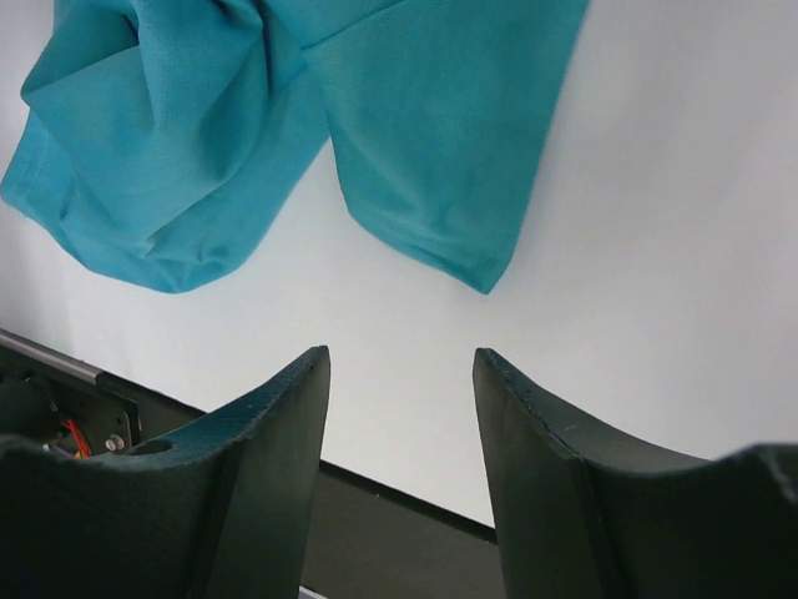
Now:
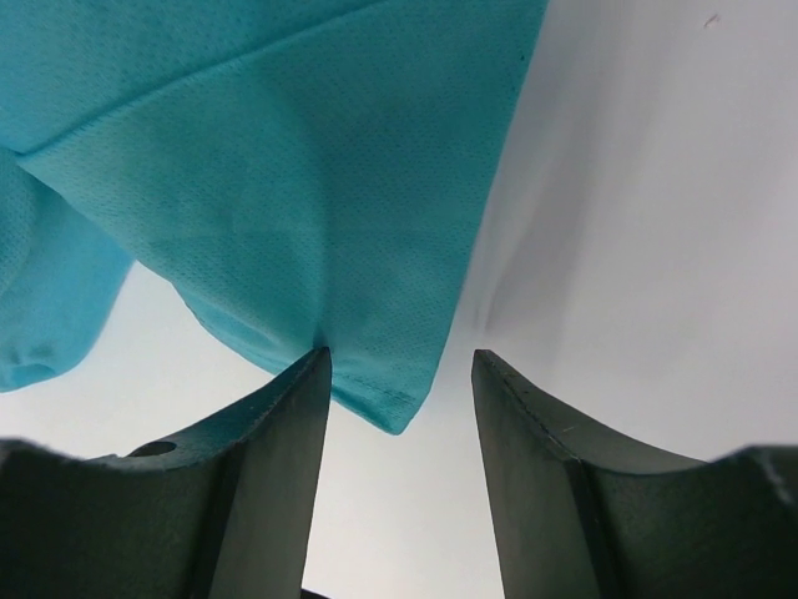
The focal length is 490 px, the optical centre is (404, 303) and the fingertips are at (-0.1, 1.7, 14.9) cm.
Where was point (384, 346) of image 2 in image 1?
[482, 215]
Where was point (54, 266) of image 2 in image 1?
[248, 177]
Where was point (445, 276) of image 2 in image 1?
[527, 157]
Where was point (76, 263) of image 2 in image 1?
[263, 177]
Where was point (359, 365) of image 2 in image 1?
[462, 234]
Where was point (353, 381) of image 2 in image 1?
[456, 251]
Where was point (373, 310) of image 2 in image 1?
[478, 183]
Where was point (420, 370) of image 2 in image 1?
[506, 235]
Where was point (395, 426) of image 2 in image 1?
[485, 287]
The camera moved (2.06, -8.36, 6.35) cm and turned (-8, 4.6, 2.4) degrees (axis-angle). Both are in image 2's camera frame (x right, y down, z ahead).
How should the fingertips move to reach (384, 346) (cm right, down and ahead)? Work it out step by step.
Same point in image 1: (482, 215)
Lens distortion: small
Corrected for the turn = (482, 215) rotated by (8, -4.6, -2.4) degrees = (439, 141)
Shift in y = 141 - 346 = -205 px
Pixels from centre = 141 - 303 = -162 px
Depth = (focal length * move down - pixels from centre * move ahead) / shift = (490 * (-8.36) - (-162) * 6.35) / (-205) = (-4096.4 - (-1028.7)) / (-205) = -3067.7 / (-205) = 15.0 cm
Right of the camera = (x - centre x) * depth / focal length = (384 - 404) * 15.0 / 490 = -0.6 cm
Down from the camera = (y - centre y) * depth / focal length = (346 - 303) * 15.0 / 490 = 1.3 cm
From the fingertips = (right, down, depth) - fingertips = (-0.6, 1.3, 15.0) - (-0.1, 1.7, 14.9) = (-0.5, -0.4, 0.1) cm
Between the fingers? yes
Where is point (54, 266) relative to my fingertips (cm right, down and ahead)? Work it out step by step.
Same point in image 1: (248, 177)
Lens distortion: small
Corrected for the turn = (248, 177) rotated by (8, -4.6, -2.4) degrees = (188, 104)
Shift in y = 104 - 266 = -162 px
Pixels from centre = 104 - 303 = -199 px
Depth = (focal length * move down - pixels from centre * move ahead) / shift = (490 * (-8.36) - (-199) * 6.35) / (-162) = (-4096.4 - (-1263.65)) / (-162) = -2832.75 / (-162) = 17.5 cm
Right of the camera ~ -12.7 cm
Down from the camera ~ -1.3 cm
From the fingertips = (right, down, depth) - fingertips = (-12.7, -1.3, 17.5) - (-0.1, 1.7, 14.9) = (-12.6, -3.0, 2.6) cm
Between the fingers? no
